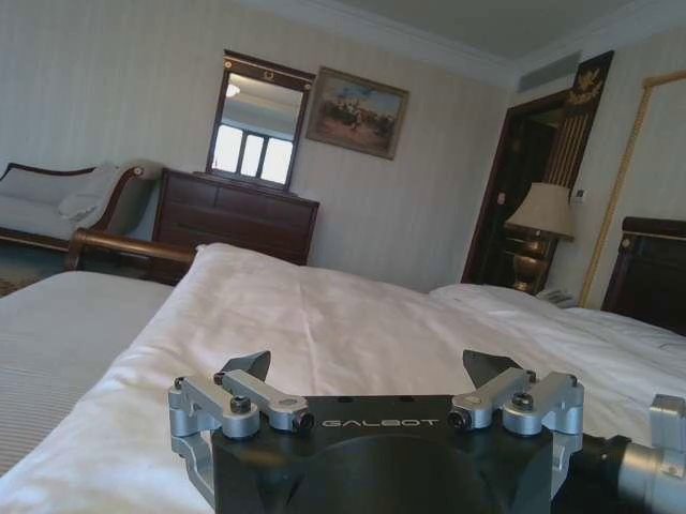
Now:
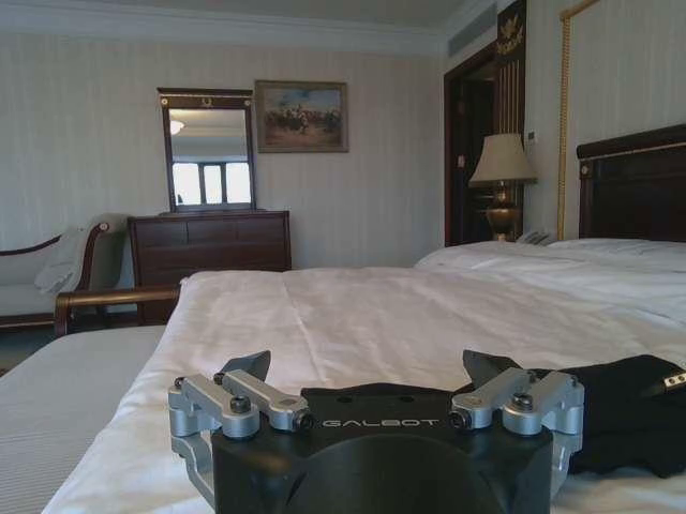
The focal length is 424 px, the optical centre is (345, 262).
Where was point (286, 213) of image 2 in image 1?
[316, 205]
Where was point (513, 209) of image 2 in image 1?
[542, 261]
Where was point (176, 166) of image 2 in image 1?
[222, 128]
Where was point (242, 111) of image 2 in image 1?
[301, 93]
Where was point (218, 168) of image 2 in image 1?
[261, 141]
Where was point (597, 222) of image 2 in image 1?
[624, 298]
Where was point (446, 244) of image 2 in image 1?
[464, 277]
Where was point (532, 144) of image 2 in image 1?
[578, 202]
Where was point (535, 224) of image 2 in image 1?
[559, 282]
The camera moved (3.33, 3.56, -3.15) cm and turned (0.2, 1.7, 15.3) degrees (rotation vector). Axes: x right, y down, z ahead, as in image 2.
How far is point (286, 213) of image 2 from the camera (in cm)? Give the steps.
Match in image 1: (316, 205)
Lens distortion: small
Corrected for the turn = (316, 205) rotated by (-0.2, -1.7, -15.3) degrees = (290, 218)
Parallax in y = 218 - 213 = 5 px, too small to triangulate
Depth ~ 328.1 cm
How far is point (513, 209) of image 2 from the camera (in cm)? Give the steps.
Match in image 1: (542, 261)
Lens distortion: small
Corrected for the turn = (542, 261) rotated by (-0.2, -1.7, -15.3) degrees = (520, 213)
Parallax in x = 520 - 513 = 7 px, too small to triangulate
Depth ~ 278.0 cm
